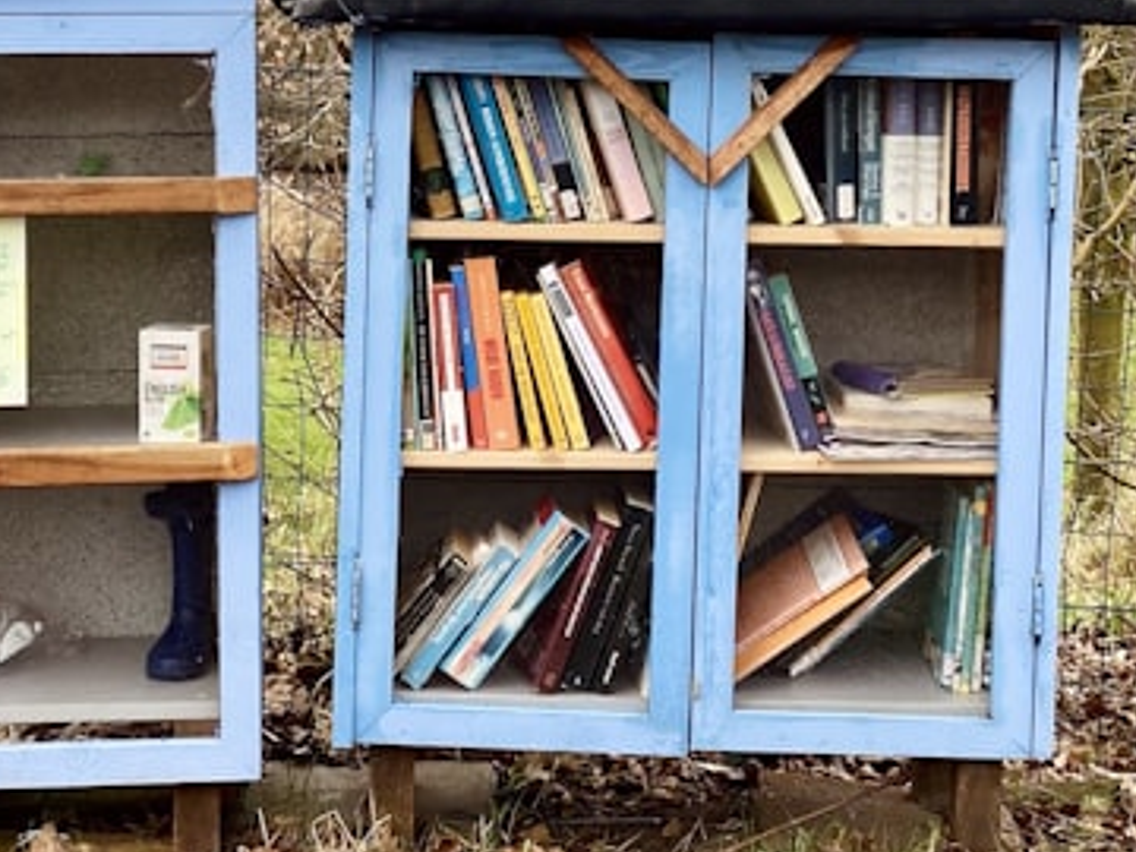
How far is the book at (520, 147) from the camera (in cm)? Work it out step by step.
Edge pixels: (493, 76), (532, 219)
Real size ~ 27.6 cm
Size in pixels = sqrt((532 - 493)**2 + (219 - 76)**2) = 148 px
Focal length ~ 2120 px
Depth = focal length * real size / size in pixels = 2120 * 27.6 / 148 = 395.4 cm
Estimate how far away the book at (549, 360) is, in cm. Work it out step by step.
Edge pixels: (513, 291), (568, 450)
Real size ~ 31.7 cm
Size in pixels = sqrt((568 - 513)**2 + (450 - 291)**2) = 168 px
Depth = focal length * real size / size in pixels = 2120 * 31.7 / 168 = 400.0 cm
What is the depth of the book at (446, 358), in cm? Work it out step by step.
Edge pixels: (443, 277), (452, 450)
Real size ~ 32.8 cm
Size in pixels = sqrt((452 - 443)**2 + (450 - 277)**2) = 173 px
Depth = focal length * real size / size in pixels = 2120 * 32.8 / 173 = 401.9 cm
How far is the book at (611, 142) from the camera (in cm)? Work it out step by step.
Edge pixels: (592, 78), (640, 222)
Real size ~ 28.2 cm
Size in pixels = sqrt((640 - 592)**2 + (222 - 78)**2) = 152 px
Depth = focal length * real size / size in pixels = 2120 * 28.2 / 152 = 393.3 cm
